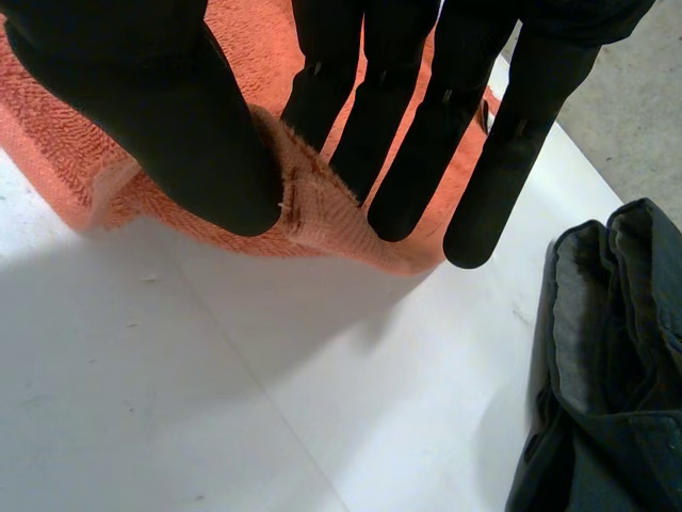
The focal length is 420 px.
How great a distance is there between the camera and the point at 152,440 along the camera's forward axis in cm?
11.2

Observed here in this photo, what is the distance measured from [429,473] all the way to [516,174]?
111mm

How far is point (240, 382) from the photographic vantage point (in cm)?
13.0

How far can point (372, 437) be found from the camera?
0.483 feet

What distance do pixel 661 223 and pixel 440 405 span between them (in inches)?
7.31

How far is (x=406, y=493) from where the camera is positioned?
0.145 meters

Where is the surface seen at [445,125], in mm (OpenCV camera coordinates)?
(32, -37, 122)

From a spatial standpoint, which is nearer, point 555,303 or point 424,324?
point 424,324

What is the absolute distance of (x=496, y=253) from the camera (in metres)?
0.260

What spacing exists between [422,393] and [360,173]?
9.3cm

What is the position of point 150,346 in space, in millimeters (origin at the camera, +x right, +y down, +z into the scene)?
(-54, 27, 121)

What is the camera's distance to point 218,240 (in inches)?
5.73

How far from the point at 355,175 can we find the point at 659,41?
1.706ft

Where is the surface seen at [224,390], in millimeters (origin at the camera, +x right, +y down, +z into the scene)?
(-34, 42, 127)

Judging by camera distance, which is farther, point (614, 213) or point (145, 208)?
point (614, 213)

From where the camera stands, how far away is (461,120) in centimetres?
12.3

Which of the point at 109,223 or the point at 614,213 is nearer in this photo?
the point at 109,223

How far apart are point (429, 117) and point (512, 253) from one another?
17.6 cm

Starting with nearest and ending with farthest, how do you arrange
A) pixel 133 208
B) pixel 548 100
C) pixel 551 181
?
1. pixel 548 100
2. pixel 133 208
3. pixel 551 181

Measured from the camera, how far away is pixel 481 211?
115 millimetres

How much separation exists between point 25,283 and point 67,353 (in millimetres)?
22

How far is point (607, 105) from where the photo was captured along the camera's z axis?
0.517m

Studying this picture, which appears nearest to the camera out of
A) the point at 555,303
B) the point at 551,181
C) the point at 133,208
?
the point at 133,208
